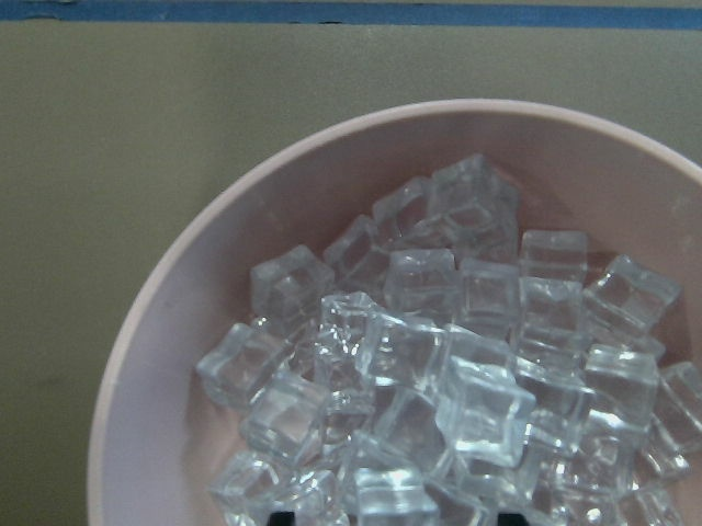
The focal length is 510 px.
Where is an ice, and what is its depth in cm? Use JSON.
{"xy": [237, 367], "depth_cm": 17.6}
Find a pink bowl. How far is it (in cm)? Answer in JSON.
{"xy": [588, 174], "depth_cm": 15.3}
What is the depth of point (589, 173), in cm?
15.2
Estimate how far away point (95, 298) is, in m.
0.230
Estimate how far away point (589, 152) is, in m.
0.142
